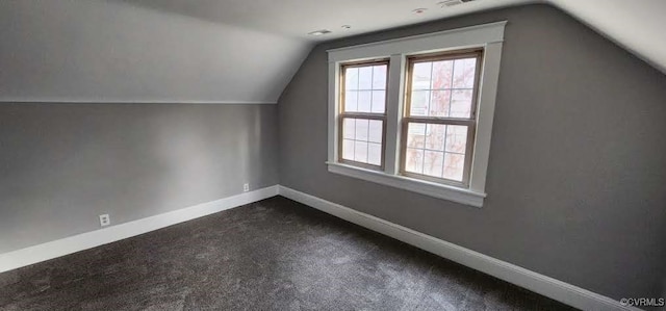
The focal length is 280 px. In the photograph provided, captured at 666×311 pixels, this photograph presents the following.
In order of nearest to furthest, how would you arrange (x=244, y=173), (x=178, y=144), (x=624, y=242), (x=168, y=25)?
1. (x=624, y=242)
2. (x=168, y=25)
3. (x=178, y=144)
4. (x=244, y=173)

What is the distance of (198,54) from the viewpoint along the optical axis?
2.78 meters

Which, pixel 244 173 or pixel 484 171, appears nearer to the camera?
pixel 484 171

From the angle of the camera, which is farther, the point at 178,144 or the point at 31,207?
the point at 178,144

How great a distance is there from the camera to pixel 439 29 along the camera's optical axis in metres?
2.47

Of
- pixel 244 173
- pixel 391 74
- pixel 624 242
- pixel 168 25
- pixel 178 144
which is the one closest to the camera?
pixel 624 242

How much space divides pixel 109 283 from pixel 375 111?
2921 millimetres

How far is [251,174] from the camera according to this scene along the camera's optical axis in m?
4.11

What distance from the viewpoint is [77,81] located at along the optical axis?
2.47 metres

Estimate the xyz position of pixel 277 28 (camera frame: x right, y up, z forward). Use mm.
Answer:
(-537, 1225, 2693)

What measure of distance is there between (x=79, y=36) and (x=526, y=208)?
3.71 meters

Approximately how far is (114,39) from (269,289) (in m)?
2.37

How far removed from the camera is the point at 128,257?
105 inches

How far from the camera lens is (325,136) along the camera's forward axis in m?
3.68

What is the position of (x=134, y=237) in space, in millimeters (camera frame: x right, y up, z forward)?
(-2181, -904, 3070)

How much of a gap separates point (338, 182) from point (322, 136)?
2.12ft

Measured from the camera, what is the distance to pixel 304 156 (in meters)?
4.02

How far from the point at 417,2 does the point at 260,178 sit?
3156 millimetres

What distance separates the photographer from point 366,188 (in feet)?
10.9

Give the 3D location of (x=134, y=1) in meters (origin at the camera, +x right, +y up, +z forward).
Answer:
(-1.38, 1.07, 1.94)

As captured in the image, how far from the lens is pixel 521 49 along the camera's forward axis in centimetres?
211

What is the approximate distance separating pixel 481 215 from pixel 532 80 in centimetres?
117

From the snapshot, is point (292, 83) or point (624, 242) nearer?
point (624, 242)
